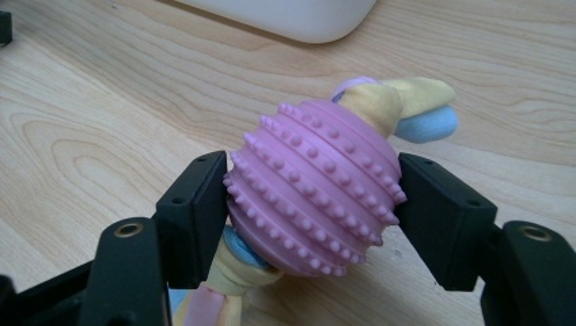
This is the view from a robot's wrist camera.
The distance between the camera and the surface at (492, 93) comes out to 163 millimeters.
Checking the surface at (38, 127) against the surface at (23, 234), the one with less depth is the surface at (23, 234).
Taking the surface at (117, 284) as the reference, the surface at (470, 102) is farther away by 111 millimeters.
